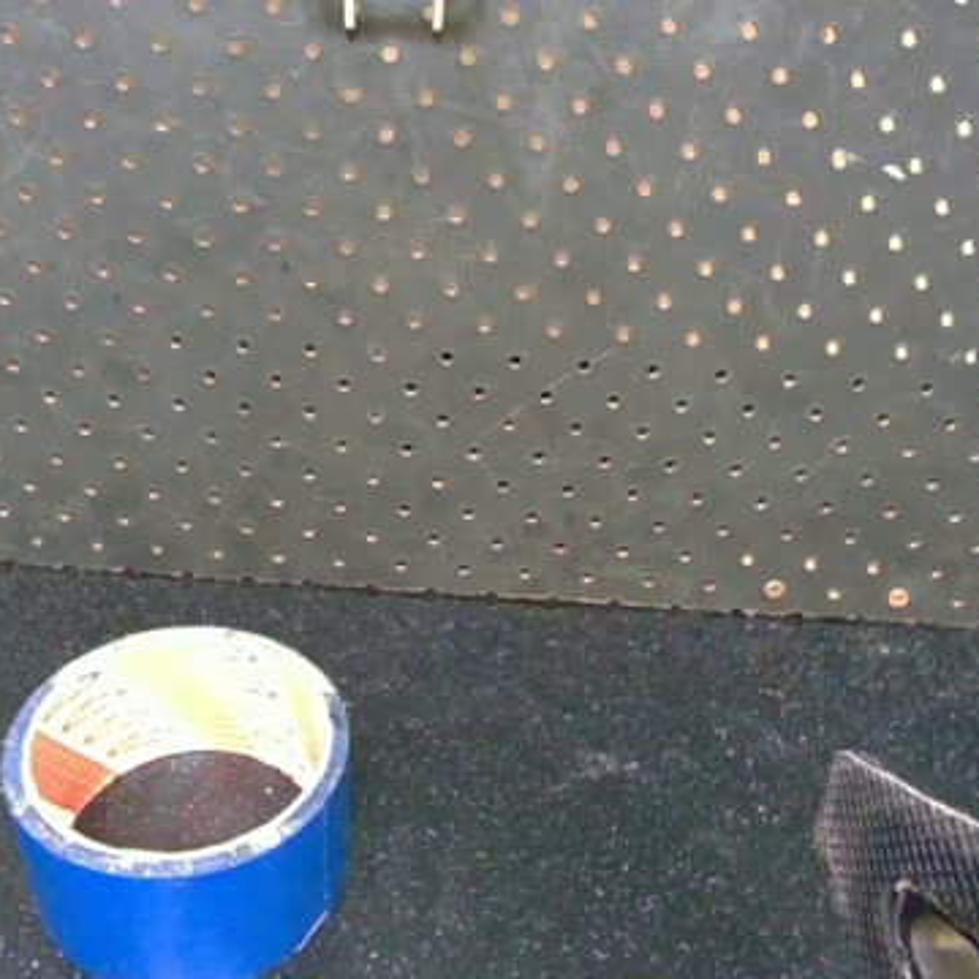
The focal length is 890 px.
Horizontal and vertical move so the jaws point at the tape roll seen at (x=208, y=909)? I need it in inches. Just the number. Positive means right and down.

-1.9, 4.5

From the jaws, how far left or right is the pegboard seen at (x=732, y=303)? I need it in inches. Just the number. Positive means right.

4.5

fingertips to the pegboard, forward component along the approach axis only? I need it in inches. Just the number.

9.7

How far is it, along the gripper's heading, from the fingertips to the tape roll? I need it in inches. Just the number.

2.6

